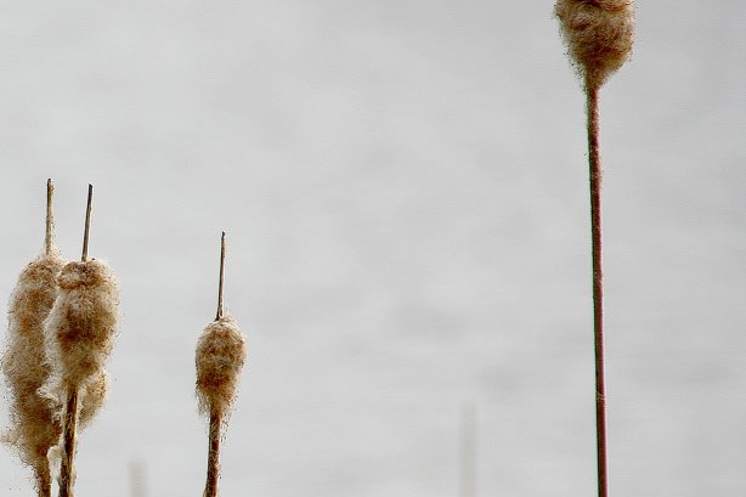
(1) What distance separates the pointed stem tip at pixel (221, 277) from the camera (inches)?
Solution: The pointed stem tip at pixel (221, 277) has a depth from the camera of 40.2 inches.
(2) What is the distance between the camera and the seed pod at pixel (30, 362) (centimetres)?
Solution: The range from the camera to the seed pod at pixel (30, 362) is 109.2 centimetres.
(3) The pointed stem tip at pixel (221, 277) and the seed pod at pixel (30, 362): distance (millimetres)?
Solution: As the crow flies, the pointed stem tip at pixel (221, 277) to the seed pod at pixel (30, 362) is 133 millimetres.
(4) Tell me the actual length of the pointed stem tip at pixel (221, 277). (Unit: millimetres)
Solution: In real life, the pointed stem tip at pixel (221, 277) is about 47 millimetres long.
